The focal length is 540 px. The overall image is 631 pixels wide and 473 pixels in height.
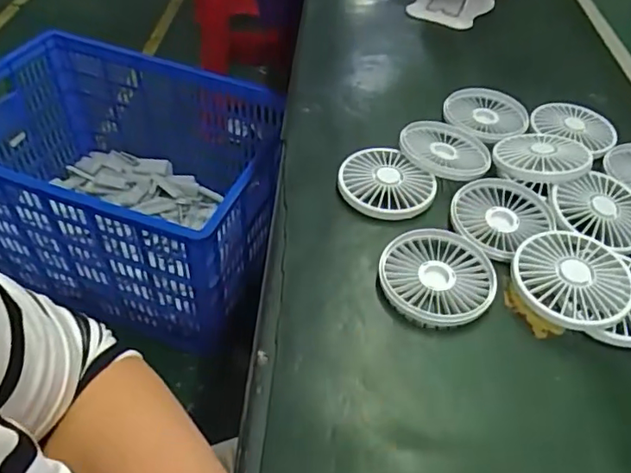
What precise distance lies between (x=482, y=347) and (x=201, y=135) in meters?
1.122

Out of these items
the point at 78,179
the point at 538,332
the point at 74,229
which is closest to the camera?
the point at 538,332

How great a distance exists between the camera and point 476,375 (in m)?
0.370

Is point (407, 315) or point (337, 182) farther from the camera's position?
point (337, 182)

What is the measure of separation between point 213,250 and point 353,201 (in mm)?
566

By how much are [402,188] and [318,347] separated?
0.180 metres

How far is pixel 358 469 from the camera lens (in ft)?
1.042

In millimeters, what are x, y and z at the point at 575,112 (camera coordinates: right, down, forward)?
(286, -136, 585)

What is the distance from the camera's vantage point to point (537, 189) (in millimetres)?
490

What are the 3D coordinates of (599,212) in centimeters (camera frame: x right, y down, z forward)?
(24.8, -2.1, 46.2)

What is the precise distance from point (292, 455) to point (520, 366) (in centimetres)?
17.1

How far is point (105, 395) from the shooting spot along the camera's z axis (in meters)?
0.292

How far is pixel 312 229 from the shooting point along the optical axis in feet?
1.507

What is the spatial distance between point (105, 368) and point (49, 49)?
1.096m

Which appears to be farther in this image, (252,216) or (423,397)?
(252,216)

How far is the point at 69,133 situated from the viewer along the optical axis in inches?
54.60

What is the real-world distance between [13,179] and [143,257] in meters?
0.249

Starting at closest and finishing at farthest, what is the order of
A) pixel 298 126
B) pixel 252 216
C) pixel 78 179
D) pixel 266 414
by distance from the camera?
1. pixel 266 414
2. pixel 298 126
3. pixel 252 216
4. pixel 78 179

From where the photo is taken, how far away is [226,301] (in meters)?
1.116

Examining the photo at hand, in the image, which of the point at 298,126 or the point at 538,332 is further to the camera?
the point at 298,126

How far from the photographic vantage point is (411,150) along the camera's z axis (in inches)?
20.44

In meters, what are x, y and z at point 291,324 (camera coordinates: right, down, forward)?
(-0.017, 0.063, 0.391)

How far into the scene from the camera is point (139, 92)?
1277mm
